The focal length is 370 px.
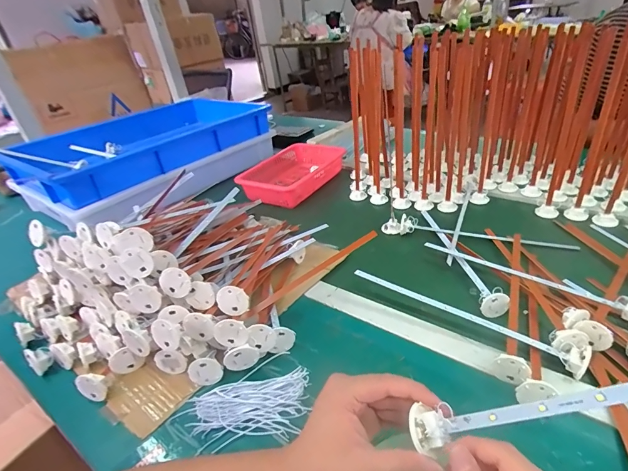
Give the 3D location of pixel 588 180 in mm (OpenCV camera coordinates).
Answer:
(518, -104, 646)

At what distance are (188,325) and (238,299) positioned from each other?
63mm

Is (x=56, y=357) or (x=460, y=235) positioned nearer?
(x=56, y=357)

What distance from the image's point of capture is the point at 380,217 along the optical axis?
2.438 ft

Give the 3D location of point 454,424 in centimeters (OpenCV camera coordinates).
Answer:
(10.1, 13.6, 25.6)

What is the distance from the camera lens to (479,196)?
0.733 m

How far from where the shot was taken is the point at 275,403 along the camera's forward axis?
0.416 meters

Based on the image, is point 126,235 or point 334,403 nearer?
point 334,403

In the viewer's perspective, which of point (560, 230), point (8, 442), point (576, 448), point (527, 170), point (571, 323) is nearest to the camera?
point (576, 448)

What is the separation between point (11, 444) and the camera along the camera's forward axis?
3.540 ft

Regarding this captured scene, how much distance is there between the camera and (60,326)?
22.52 inches

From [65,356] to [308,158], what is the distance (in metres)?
0.720

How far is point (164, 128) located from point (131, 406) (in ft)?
3.495

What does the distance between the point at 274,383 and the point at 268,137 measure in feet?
2.728

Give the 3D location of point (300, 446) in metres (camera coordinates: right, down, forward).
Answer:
(-0.009, 0.162, 0.286)

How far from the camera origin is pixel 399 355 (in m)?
0.442

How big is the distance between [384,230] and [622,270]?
1.235 ft

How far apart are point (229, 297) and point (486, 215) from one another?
510 millimetres

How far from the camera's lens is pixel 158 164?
91.6 cm

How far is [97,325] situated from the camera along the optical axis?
0.548 m

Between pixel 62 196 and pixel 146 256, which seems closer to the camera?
pixel 146 256

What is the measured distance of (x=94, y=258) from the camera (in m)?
0.530

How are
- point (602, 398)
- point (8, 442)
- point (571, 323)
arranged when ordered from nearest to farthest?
1. point (602, 398)
2. point (571, 323)
3. point (8, 442)
